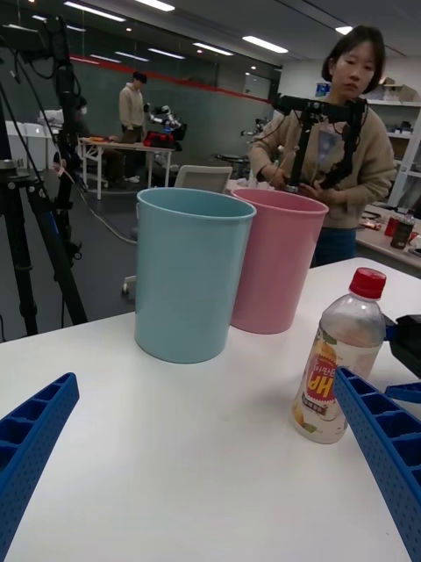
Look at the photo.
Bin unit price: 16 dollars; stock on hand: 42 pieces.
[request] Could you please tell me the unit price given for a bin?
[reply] 16 dollars
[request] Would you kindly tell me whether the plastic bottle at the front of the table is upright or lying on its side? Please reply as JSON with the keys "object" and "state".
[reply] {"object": "bottle", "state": "upright"}
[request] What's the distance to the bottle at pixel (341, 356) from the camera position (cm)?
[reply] 32.3 cm
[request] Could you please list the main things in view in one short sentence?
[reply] I can see a blue bin, a pink bin, a plastic bottle, a white table, tripod stands and people in a lab-like room.
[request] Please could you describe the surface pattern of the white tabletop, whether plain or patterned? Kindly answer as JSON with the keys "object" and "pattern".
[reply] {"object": "tabletop", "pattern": "plain"}
